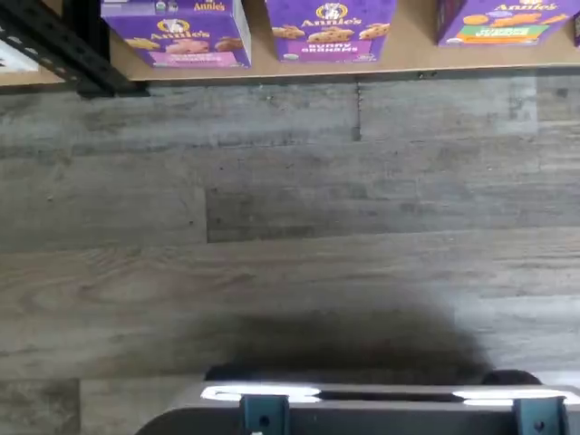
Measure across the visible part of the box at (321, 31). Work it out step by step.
Actual size ≈ 13.7 cm
Endpoints: (273, 31), (388, 31)
Size in the image = 388 - 273 = 115 px
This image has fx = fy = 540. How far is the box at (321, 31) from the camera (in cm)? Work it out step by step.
Distance = focal length * actual size / size in the image = 540 * 13.7 / 115 = 64.3 cm
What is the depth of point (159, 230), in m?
0.834
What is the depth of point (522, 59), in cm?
76.0
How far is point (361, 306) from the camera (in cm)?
81.5
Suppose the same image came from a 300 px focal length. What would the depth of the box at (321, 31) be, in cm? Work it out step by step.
Distance = focal length * actual size / size in the image = 300 * 13.7 / 115 = 35.7 cm
